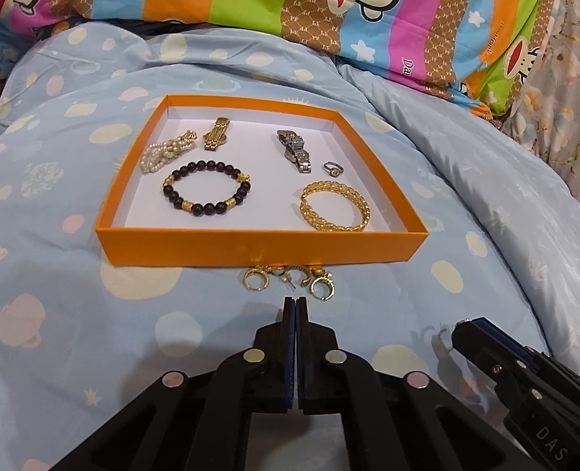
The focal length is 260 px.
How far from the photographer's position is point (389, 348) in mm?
136

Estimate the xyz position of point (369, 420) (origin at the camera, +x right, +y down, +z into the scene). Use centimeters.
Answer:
(1.9, 4.6, 5.1)

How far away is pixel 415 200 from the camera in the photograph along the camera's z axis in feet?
0.82

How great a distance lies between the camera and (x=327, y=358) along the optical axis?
0.08m

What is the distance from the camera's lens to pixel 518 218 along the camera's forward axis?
24.0 cm

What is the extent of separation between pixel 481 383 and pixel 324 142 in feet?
0.93

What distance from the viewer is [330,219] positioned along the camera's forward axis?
19.9 cm

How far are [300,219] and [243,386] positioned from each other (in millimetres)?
139

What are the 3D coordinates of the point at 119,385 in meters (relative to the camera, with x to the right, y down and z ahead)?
(-0.082, 0.071, 0.091)

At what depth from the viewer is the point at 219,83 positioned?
0.35 m

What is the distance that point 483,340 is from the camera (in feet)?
0.34

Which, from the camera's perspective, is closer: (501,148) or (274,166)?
(274,166)

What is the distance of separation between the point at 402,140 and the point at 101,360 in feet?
1.37

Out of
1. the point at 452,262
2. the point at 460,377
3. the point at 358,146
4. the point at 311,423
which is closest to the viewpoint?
the point at 311,423

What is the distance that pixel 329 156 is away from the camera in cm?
26.8

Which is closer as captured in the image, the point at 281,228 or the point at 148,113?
the point at 281,228

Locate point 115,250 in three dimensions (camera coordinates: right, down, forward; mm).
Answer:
(-95, 8, 120)

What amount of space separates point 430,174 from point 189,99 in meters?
0.31

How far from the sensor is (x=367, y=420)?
0.05 metres

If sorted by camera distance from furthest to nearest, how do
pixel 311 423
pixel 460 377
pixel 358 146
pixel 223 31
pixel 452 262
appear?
pixel 223 31
pixel 358 146
pixel 452 262
pixel 460 377
pixel 311 423

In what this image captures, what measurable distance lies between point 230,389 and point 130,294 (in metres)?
0.09

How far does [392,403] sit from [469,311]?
152 mm

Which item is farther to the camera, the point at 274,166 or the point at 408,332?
the point at 274,166
